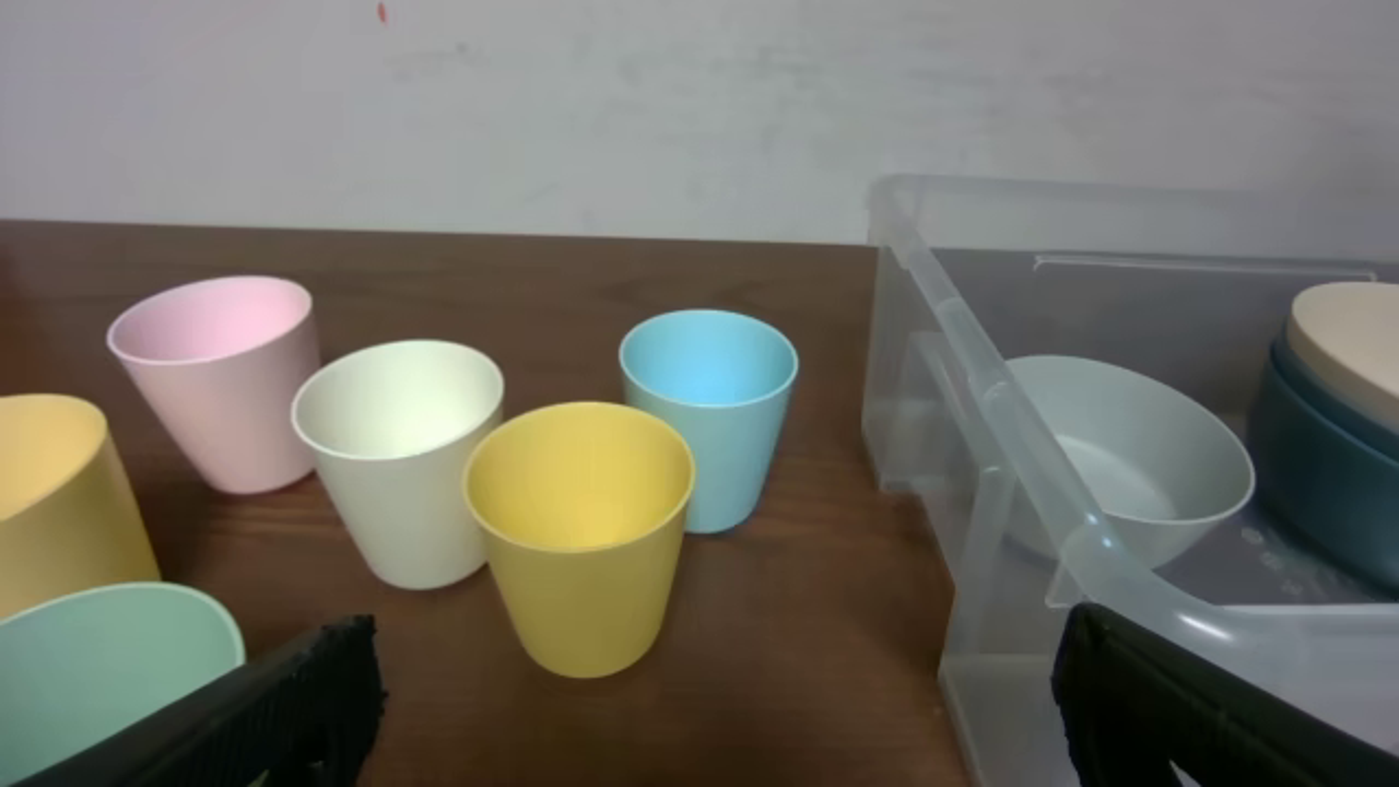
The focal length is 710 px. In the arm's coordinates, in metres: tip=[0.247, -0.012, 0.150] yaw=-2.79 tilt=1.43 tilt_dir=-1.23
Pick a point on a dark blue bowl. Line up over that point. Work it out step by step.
Dark blue bowl: pixel (1367, 429)
Going straight down, the gripper lands: below the picture
Error right in the picture ≈ 0.275 m
Error up in the picture ≈ 0.168 m
Picture right, in the arm's axes = (cos(yaw), sin(yaw)) = (cos(-2.79), sin(-2.79)) = (-0.939, -0.344)
Picture up, in the arm's axes = (-sin(yaw), cos(yaw)) = (0.344, -0.939)
Move = error right × picture right + error up × picture up = 0.275 × (-0.939, -0.344) + 0.168 × (0.344, -0.939) = (-0.200, -0.252) m
New position = tip + move = (0.247, -0.012) + (-0.200, -0.252) = (0.047, -0.264) m
Distance to move = √((-0.200)² + (-0.252)²) = 0.322 m
Lined up before moving (within 0.02 m)? 0.322 ≥ 0.02, so no
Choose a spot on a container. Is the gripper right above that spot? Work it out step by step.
Container: pixel (1139, 280)
Going straight down, the gripper lands: below the picture
Error right in the picture ≈ 0.233 m
Error up in the picture ≈ 0.278 m
Picture right, in the arm's axes = (cos(yaw), sin(yaw)) = (cos(-2.79), sin(-2.79)) = (-0.939, -0.344)
Picture up, in the arm's axes = (-sin(yaw), cos(yaw)) = (0.344, -0.939)
Move = error right × picture right + error up × picture up = 0.233 × (-0.939, -0.344) + 0.278 × (0.344, -0.939) = (-0.123, -0.341) m
New position = tip + move = (0.247, -0.012) + (-0.123, -0.341) = (0.124, -0.353) m
Distance to move = √((-0.123)² + (-0.341)²) = 0.363 m
Lined up (within 0.02 m)? 0.363 ≥ 0.02, so no
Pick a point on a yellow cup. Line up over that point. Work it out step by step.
Yellow cup: pixel (580, 473)
Going straight down, the gripper lands: below the picture
Error right in the picture ≈ -0.041 m
Error up in the picture ≈ 0.153 m
Picture right, in the arm's axes = (cos(yaw), sin(yaw)) = (cos(-2.79), sin(-2.79)) = (-0.939, -0.344)
Picture up, in the arm's axes = (-sin(yaw), cos(yaw)) = (0.344, -0.939)
Move = error right × picture right + error up × picture up = -0.041 × (-0.939, -0.344) + 0.153 × (0.344, -0.939) = (0.091, -0.130) m
New position = tip + move = (0.247, -0.012) + (0.091, -0.130) = (0.338, -0.142) m
Distance to move = √(0.091² + (-0.130)²) = 0.159 m
Lined up before moving (within 0.02 m)? 0.159 ≥ 0.02, so no
